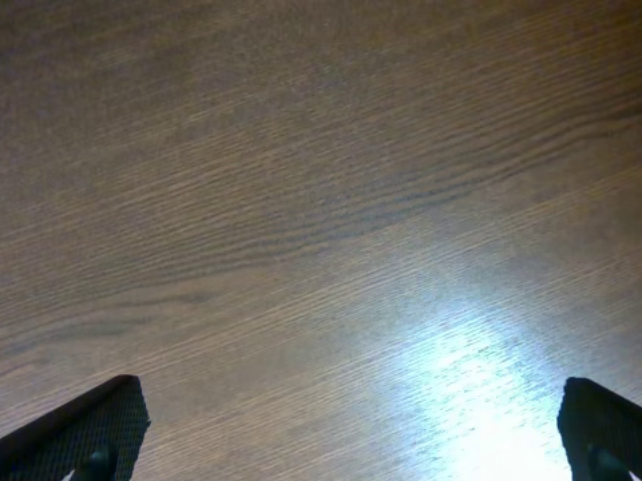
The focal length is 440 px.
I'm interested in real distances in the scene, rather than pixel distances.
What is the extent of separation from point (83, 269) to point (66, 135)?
72 mm

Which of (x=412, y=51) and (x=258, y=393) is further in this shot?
(x=258, y=393)

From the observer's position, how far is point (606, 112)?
0.259 metres

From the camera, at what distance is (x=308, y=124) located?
244mm

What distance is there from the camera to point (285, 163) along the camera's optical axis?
0.807 feet

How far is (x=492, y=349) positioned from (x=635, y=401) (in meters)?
0.125

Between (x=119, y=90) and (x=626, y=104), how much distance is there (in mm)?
299

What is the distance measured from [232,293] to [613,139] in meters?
0.255

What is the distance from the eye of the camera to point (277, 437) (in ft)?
0.898

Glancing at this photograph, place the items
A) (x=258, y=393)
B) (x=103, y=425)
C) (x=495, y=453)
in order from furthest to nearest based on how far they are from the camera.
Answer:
(x=495, y=453), (x=258, y=393), (x=103, y=425)

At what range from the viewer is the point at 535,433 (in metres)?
0.293

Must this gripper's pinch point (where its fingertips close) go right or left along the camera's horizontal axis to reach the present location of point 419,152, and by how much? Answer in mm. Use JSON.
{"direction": "right", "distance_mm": 52}

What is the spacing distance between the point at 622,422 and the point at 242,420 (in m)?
0.236

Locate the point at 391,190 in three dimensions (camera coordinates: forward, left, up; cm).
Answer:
(25.4, -4.2, 3.0)

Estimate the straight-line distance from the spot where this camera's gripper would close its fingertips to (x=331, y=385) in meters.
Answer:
0.186

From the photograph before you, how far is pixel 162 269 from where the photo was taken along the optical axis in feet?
0.819

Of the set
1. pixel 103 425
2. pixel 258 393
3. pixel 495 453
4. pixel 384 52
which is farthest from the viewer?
pixel 495 453

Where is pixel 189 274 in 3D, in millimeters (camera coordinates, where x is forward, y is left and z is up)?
(252, 74, -19)

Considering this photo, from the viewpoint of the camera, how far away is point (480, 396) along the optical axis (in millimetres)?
284

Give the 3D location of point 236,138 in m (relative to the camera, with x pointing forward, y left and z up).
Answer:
(0.241, 0.046, 0.056)

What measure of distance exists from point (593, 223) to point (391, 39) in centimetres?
17.4

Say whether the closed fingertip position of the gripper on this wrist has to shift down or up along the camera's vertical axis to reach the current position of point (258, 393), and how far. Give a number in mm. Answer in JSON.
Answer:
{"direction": "down", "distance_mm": 59}

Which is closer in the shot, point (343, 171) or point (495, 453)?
point (343, 171)

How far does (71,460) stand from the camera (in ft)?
0.244

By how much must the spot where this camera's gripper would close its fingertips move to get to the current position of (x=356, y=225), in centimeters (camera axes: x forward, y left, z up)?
(16.1, -1.6, 4.4)

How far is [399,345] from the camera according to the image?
0.272 meters

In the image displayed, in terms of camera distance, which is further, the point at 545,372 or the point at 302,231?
the point at 545,372
